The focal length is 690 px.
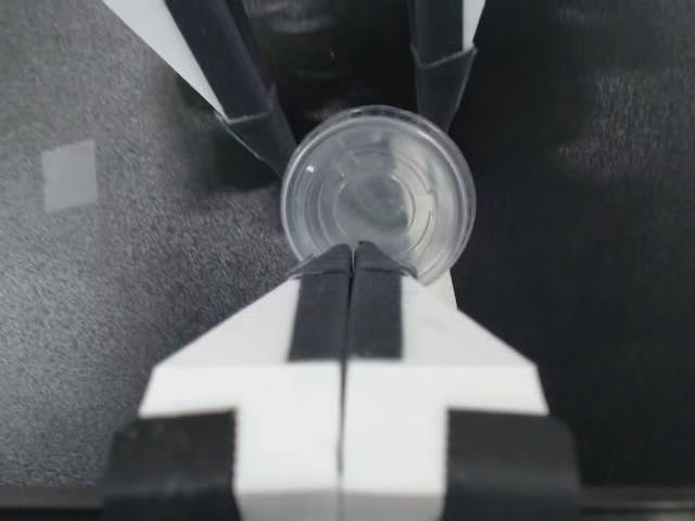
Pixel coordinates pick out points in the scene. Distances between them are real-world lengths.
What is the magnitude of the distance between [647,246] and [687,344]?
0.090ft

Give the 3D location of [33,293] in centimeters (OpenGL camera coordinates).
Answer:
(-9.9, -0.7, -22.1)

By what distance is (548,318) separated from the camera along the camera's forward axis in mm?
187

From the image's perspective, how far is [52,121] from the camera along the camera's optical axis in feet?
0.760

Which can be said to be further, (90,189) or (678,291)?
(90,189)

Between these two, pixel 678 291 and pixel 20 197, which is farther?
pixel 20 197

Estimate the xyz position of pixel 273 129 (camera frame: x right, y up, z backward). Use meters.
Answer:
(-0.018, 0.035, -0.172)

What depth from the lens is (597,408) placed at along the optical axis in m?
0.180

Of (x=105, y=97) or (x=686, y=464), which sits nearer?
(x=686, y=464)

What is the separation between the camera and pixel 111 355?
8.36 inches

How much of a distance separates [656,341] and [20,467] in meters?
0.188

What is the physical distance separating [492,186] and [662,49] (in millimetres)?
61

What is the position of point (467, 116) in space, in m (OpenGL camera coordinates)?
(0.036, 0.045, -0.202)

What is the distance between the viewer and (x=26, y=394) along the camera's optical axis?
0.705ft

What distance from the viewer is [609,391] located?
0.181m

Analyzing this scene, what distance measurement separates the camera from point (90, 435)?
20.9 centimetres

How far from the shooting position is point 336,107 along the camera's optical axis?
212 millimetres

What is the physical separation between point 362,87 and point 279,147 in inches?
1.79

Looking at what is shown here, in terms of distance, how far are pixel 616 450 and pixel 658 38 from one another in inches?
4.53

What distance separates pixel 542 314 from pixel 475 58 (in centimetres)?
7.8

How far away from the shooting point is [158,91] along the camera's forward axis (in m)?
0.226
